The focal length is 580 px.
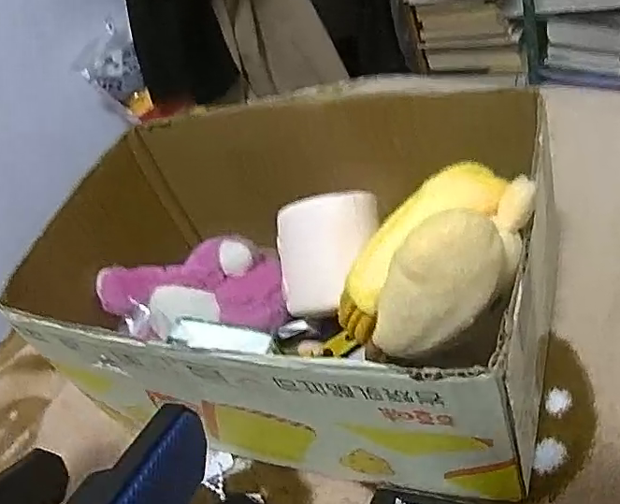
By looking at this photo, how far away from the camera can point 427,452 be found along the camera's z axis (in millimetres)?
198

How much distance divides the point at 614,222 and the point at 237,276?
220 mm

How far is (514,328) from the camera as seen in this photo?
0.505 feet

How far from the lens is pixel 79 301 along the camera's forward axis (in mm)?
311

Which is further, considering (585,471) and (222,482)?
(222,482)

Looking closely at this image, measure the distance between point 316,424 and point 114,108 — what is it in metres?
1.213

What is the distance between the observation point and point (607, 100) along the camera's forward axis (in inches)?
16.17

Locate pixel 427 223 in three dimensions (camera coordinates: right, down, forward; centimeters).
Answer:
(3.1, -0.8, 15.0)

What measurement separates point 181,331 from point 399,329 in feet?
0.391

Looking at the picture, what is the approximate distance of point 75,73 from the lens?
1.165m

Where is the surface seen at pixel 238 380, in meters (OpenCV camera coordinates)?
(-0.026, 0.044, 0.197)

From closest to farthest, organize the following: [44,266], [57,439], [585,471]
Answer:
1. [585,471]
2. [44,266]
3. [57,439]

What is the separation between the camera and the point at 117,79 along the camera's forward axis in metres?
1.116

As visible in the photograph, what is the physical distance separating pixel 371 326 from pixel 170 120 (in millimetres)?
201

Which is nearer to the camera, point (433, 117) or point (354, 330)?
point (354, 330)

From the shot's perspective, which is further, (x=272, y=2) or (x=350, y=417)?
(x=272, y=2)

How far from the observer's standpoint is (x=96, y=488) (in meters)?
0.085

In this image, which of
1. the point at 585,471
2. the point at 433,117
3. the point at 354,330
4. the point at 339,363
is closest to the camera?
the point at 339,363

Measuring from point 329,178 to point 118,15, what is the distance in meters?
1.100

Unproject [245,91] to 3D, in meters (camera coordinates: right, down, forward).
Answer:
(-0.143, -0.330, 1.173)

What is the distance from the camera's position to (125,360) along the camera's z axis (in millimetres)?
225

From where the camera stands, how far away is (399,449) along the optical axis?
20.3 centimetres

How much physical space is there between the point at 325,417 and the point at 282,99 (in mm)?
164
